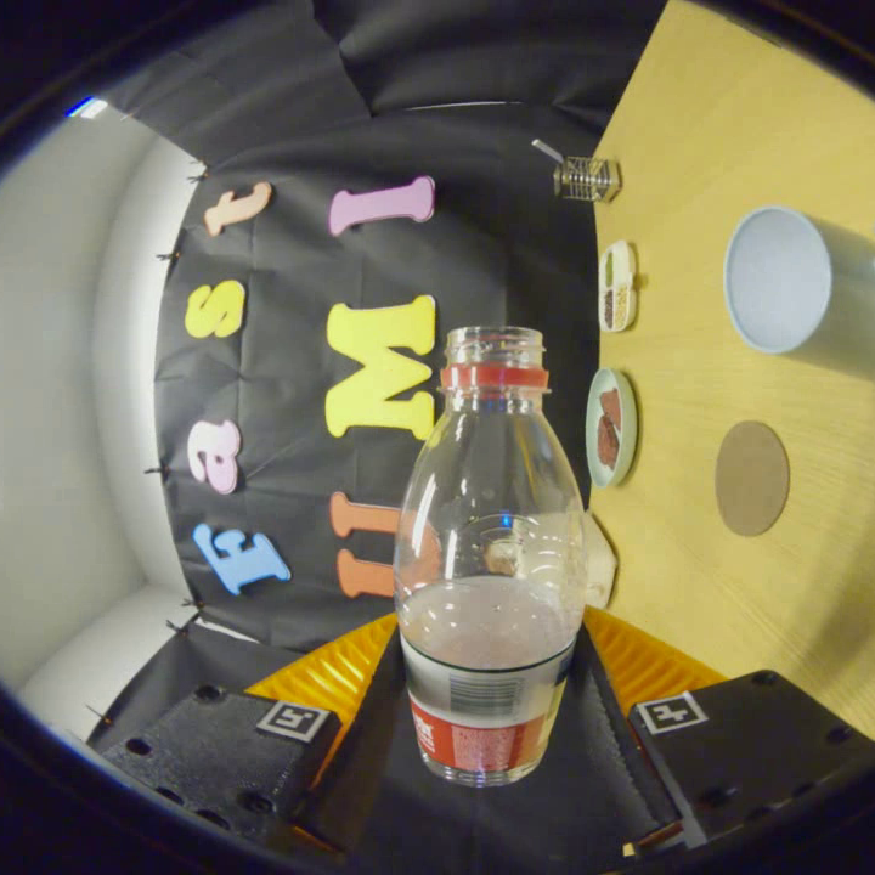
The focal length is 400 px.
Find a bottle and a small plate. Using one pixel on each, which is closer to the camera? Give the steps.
Bottle: at (489, 538), depth ≈ 10.0 cm
Small plate: at (608, 380), depth ≈ 63.3 cm
Comparison: 10.0 < 63.3
Closer: bottle
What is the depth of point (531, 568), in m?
0.100
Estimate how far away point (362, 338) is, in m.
0.890
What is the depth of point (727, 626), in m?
0.279
